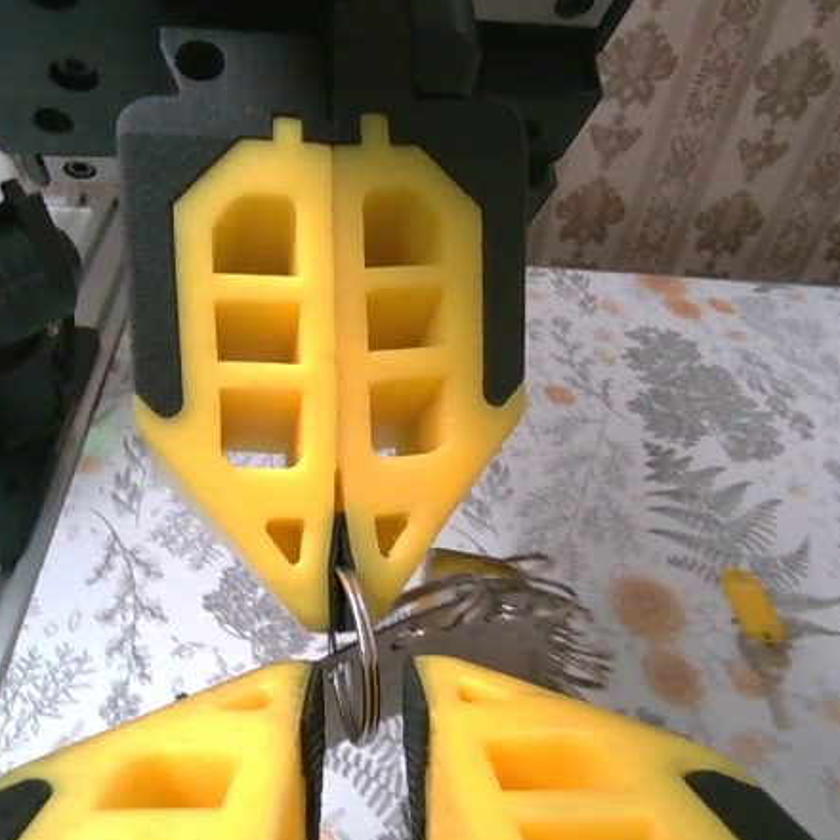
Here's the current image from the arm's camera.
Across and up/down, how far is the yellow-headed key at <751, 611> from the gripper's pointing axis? 21.3 cm to the right and 19.4 cm down
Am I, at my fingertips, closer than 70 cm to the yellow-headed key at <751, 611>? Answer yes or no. yes
